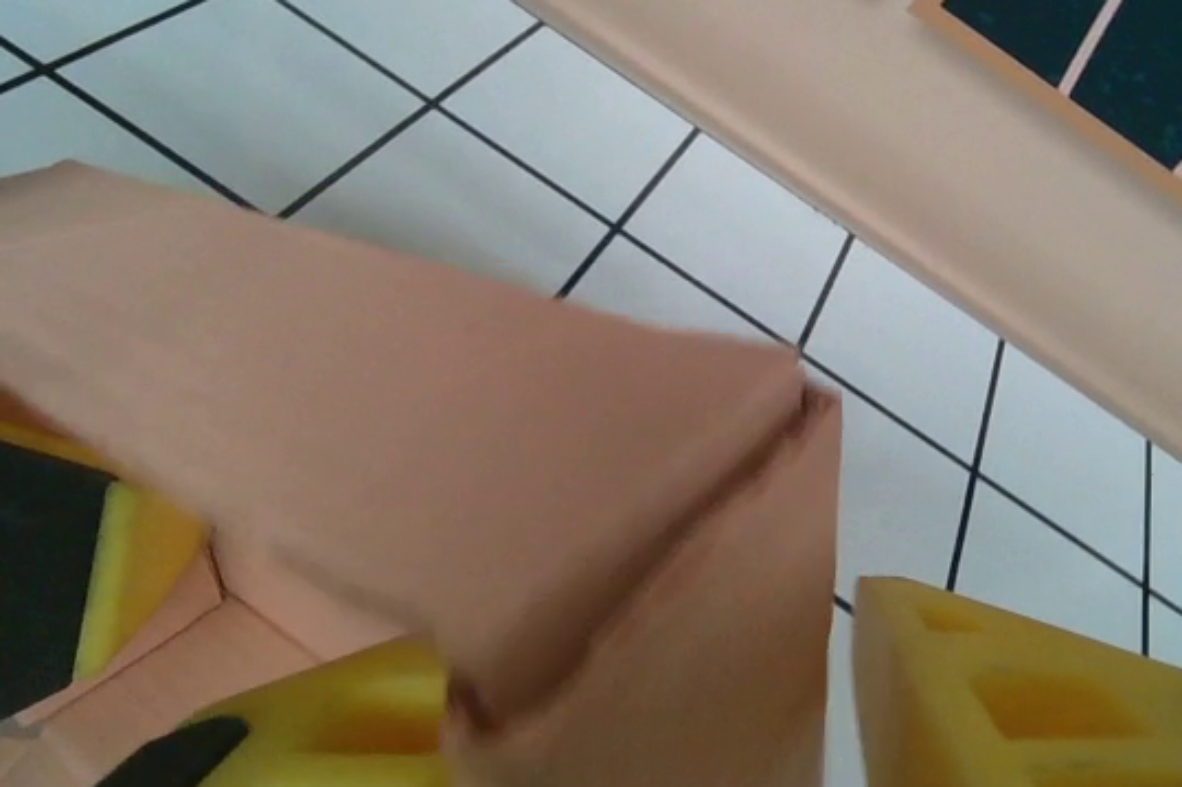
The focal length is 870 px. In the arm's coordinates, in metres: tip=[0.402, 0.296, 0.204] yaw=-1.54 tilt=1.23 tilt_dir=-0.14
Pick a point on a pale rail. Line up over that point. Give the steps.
Pale rail: pixel (878, 101)
Going straight down, the gripper lands: below the image
Gap right in the image ≈ 0.154 m
Gap up in the image ≈ 0.344 m
Image right, in the arm's axes = (cos(yaw), sin(yaw)) = (cos(-1.54), sin(-1.54)) = (0.031, -1.000)
Image up, in the arm's axes = (-sin(yaw), cos(yaw)) = (1.000, 0.031)
Move = gap right * image right + gap up * image up = 0.154 * (0.031, -1.000) + 0.344 * (1.000, 0.031) = (0.349, -0.143) m
Target = tip + move = (0.402, 0.296) + (0.349, -0.143) = (0.751, 0.153) m
Length of the move = sqrt(0.349^2 + (-0.143)^2) = 0.377 m
Lined up before the move (within 0.02 m)? 0.377 >= 0.02, so no
